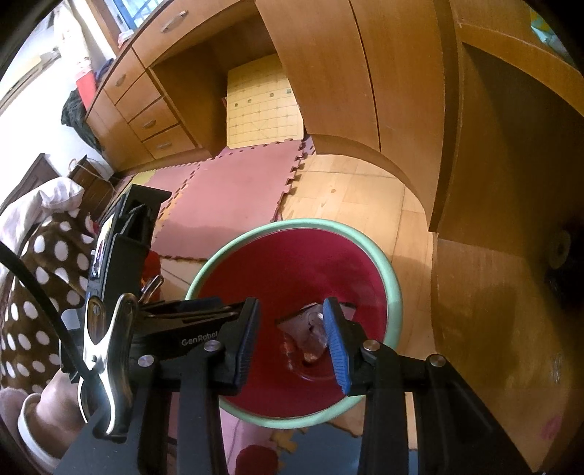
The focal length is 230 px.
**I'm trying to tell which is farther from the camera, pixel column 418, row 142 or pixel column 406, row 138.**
Pixel column 406, row 138.

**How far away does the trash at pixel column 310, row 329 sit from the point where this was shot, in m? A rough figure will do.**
~0.40 m.

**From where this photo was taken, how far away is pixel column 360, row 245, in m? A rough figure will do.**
~0.23 m.

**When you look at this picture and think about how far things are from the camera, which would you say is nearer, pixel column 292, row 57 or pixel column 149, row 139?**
Pixel column 292, row 57.

